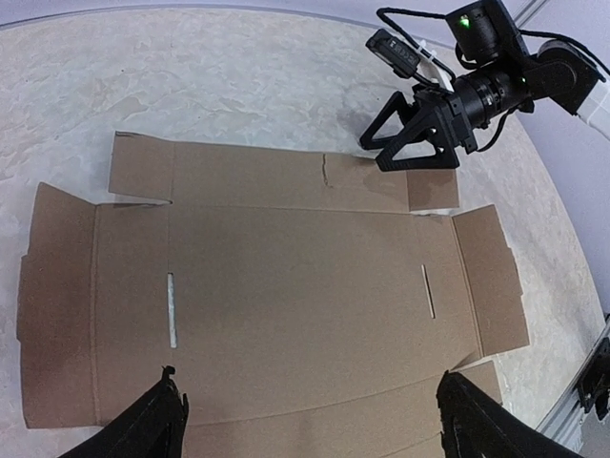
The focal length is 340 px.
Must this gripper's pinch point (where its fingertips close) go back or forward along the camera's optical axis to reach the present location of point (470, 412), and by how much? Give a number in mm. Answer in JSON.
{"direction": "back", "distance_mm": 22}

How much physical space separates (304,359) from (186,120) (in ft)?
0.829

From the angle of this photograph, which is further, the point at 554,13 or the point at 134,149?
the point at 554,13

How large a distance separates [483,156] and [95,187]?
54.6cm

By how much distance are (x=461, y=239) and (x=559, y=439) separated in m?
0.362

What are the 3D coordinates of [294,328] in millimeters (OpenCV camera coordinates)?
(-10, 83, 275)

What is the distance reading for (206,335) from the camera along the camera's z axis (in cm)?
24.6

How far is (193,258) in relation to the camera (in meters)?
0.266

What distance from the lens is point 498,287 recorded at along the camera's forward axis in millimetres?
343

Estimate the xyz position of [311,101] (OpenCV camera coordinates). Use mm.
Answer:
(6, -155, 389)

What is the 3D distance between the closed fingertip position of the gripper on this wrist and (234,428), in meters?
0.174

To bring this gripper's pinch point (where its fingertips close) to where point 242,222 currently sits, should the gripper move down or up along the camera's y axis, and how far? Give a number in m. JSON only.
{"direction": "up", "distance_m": 0.057}

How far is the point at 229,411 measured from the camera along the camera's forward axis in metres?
0.228

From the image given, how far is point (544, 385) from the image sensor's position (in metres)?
0.364

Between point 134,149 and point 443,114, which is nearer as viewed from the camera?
point 134,149

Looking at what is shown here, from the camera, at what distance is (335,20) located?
0.510m

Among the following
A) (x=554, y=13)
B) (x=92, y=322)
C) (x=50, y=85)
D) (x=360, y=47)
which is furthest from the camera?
(x=554, y=13)

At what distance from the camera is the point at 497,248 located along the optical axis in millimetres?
354

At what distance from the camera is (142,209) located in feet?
0.865

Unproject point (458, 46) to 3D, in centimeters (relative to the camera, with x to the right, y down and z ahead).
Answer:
(17.4, -20.8, 31.7)

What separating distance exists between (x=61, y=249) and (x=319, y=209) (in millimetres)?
235

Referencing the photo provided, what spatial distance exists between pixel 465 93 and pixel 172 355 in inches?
14.17

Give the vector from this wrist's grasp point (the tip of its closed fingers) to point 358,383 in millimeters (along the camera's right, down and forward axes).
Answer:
(45, 85, 181)

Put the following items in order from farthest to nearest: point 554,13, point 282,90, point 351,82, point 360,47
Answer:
point 554,13
point 360,47
point 351,82
point 282,90

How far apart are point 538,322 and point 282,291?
0.391m

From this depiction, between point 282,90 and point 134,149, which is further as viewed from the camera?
point 282,90

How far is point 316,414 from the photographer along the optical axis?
0.251 meters
